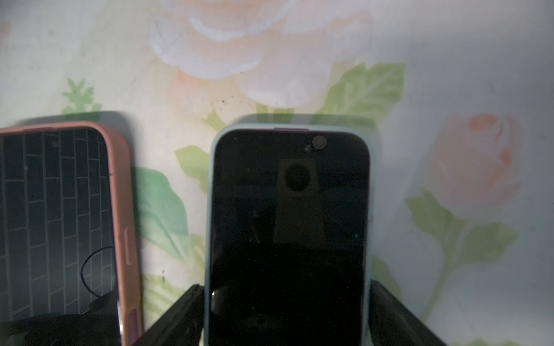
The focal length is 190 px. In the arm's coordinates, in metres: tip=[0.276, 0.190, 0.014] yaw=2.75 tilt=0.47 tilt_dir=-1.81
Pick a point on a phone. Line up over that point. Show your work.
Phone: pixel (287, 289)
Going straight down, the gripper lands at: (280, 290)
Gap right in the picture ~ 0.004 m
Gap up in the picture ~ 0.005 m
Picture right, in the arm's axes = (cos(yaw), sin(yaw)) = (cos(2.75), sin(2.75)) = (-0.924, 0.382)
Picture up, in the arm's axes = (-sin(yaw), cos(yaw)) = (-0.382, -0.924)
Move = gap right * picture right + gap up * picture up = 0.004 * (-0.924, 0.382) + 0.005 * (-0.382, -0.924) = (-0.006, -0.003) m
Target = tip + move = (0.276, 0.190) + (-0.006, -0.003) = (0.270, 0.187) m
Length of the move = sqrt((-0.006)**2 + (-0.003)**2) = 0.007 m
Lined up before moving (within 0.02 m)? 0.007 < 0.02, so yes
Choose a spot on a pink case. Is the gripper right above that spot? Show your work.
Pink case: pixel (116, 143)
Going straight down, the gripper lands at: (280, 290)
Gap right in the picture ~ -0.080 m
Gap up in the picture ~ 0.066 m
Picture right, in the arm's axes = (cos(yaw), sin(yaw)) = (cos(2.75), sin(2.75)) = (-0.924, 0.382)
Picture up, in the arm's axes = (-sin(yaw), cos(yaw)) = (-0.382, -0.924)
Move = gap right * picture right + gap up * picture up = -0.080 * (-0.924, 0.382) + 0.066 * (-0.382, -0.924) = (0.049, -0.092) m
Target = tip + move = (0.276, 0.190) + (0.049, -0.092) = (0.325, 0.098) m
Length of the move = sqrt(0.049**2 + (-0.092)**2) = 0.104 m
Lined up (within 0.02 m)? 0.104 >= 0.02, so no
